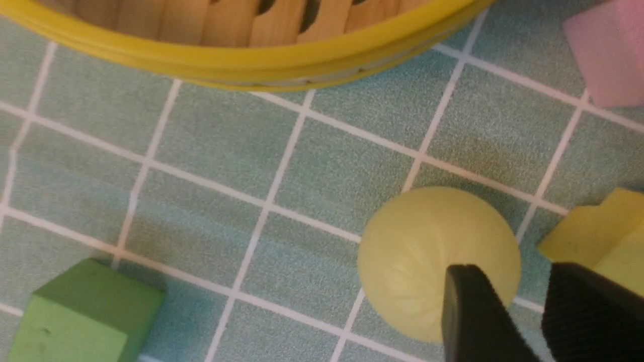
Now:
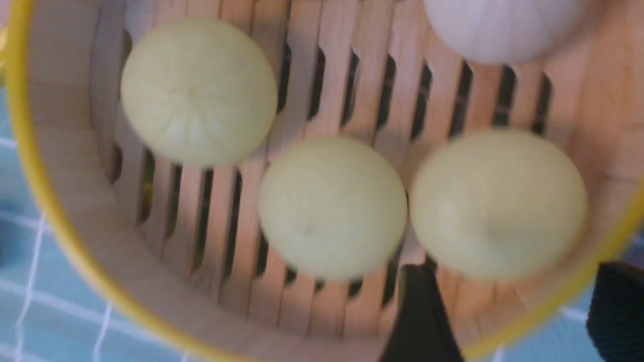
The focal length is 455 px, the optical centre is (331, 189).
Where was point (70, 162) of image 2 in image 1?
out of view
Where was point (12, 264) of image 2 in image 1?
out of view
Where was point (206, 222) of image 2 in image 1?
out of view
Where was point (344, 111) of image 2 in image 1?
out of view
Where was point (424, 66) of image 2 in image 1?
out of view
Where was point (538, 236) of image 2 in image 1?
out of view
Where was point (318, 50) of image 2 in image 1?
out of view
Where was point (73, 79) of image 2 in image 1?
out of view
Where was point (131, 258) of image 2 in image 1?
out of view
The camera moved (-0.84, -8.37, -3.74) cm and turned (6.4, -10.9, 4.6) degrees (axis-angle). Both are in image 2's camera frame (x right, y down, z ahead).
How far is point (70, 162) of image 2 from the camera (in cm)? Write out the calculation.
Same point in image 1: out of view, so can't triangulate
Depth: about 18.6 cm
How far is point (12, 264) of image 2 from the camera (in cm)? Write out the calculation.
Same point in image 1: out of view, so can't triangulate
Depth: about 25.2 cm
